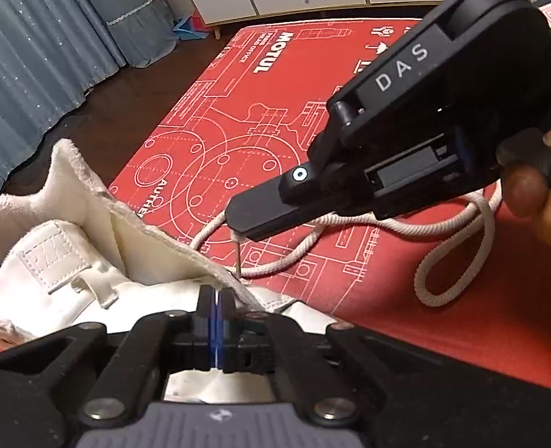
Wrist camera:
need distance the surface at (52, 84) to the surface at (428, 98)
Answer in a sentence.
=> That's roughly 2.630 m.
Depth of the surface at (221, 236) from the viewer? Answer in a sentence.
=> I'd estimate 0.292 m.
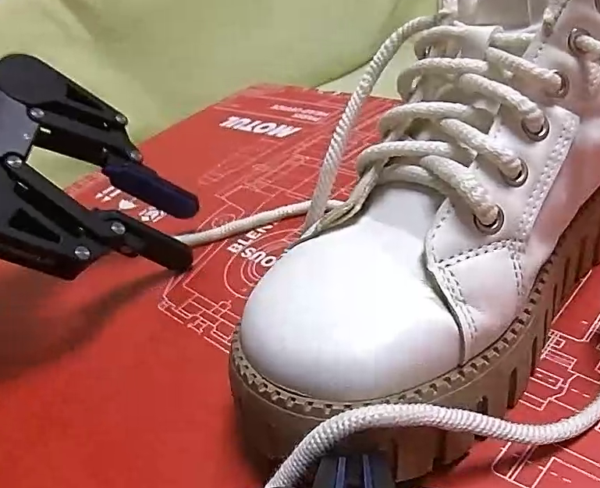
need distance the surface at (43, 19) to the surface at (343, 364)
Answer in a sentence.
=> That's roughly 1.024 m.
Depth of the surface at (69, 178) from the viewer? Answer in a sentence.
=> I'd estimate 1.014 m.
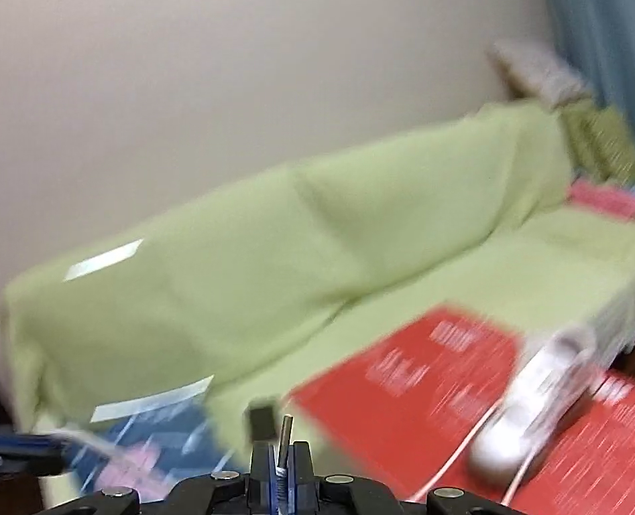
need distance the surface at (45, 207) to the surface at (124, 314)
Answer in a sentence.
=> That's roughly 0.443 m.
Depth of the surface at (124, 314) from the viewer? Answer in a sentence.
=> I'd estimate 1.227 m.
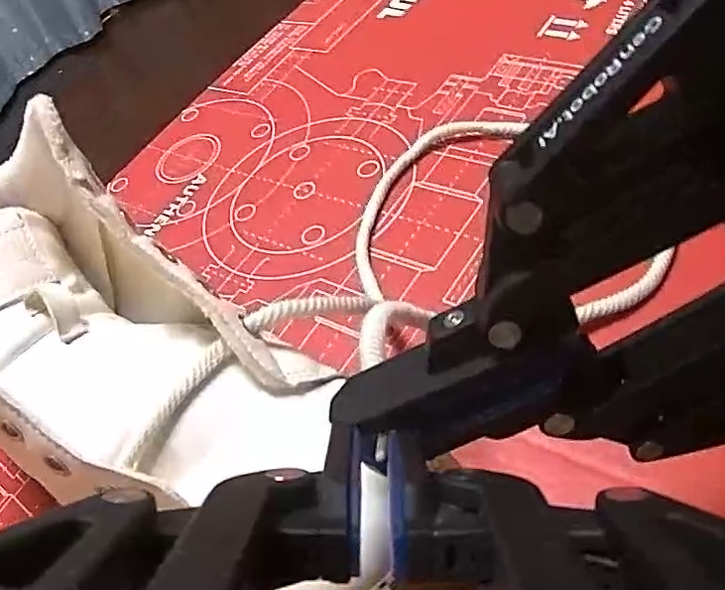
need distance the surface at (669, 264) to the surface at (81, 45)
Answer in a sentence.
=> That's roughly 2.677 m.
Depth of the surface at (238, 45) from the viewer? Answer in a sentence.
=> I'd estimate 2.064 m.
